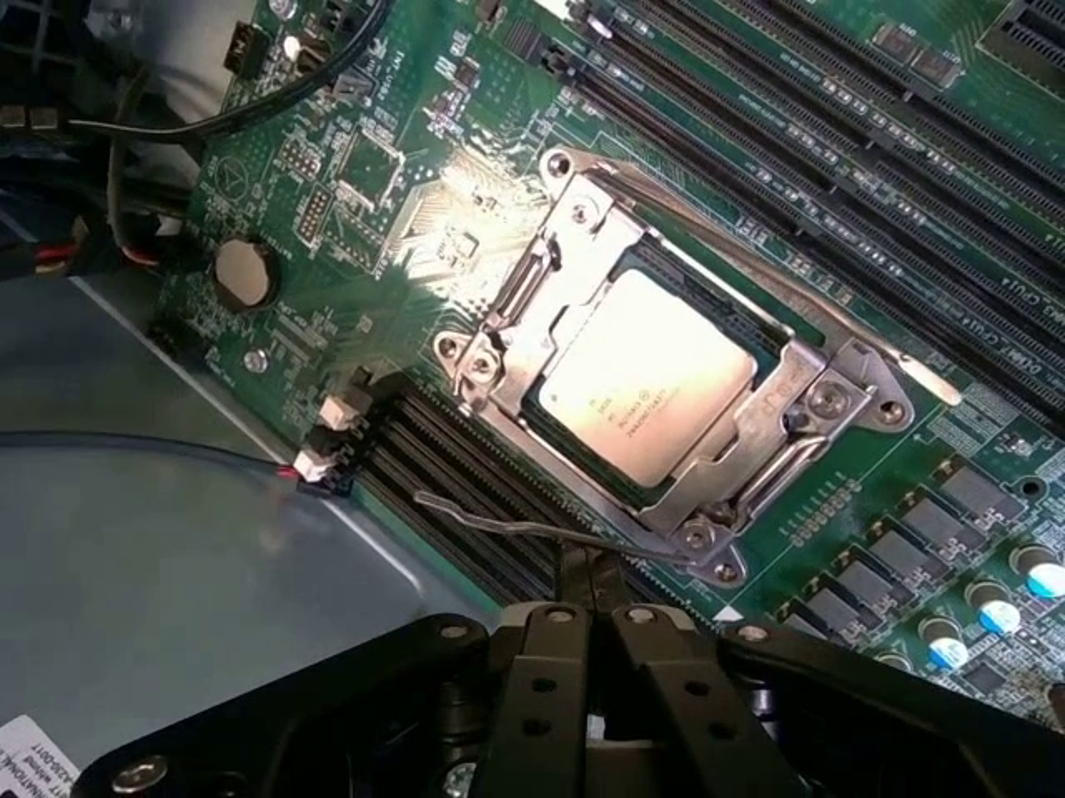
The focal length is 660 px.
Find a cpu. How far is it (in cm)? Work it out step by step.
Position in the image: (643, 376)
Opposite edges: (587, 448), (698, 315)
Apparent size = √((698 − 587)² + (448 − 315)²) = 173 px
Actual size ≈ 4.2 cm
Depth = focal length × actual size ÷ apparent size = 660 × 4.2 ÷ 173 = 16.0 cm
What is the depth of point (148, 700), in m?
0.134
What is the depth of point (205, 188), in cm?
19.8
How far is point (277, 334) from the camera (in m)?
0.203
